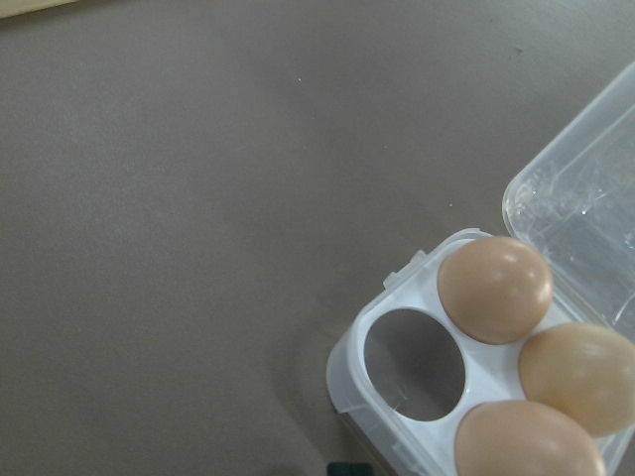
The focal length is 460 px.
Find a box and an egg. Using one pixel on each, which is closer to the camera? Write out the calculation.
Box: at (407, 387), depth ≈ 19.6 cm
Egg: at (494, 283), depth ≈ 16.8 cm
Compare the depths: 16.8 < 19.6
Closer: egg
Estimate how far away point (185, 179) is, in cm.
21.8
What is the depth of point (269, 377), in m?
0.18
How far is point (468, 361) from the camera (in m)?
0.18
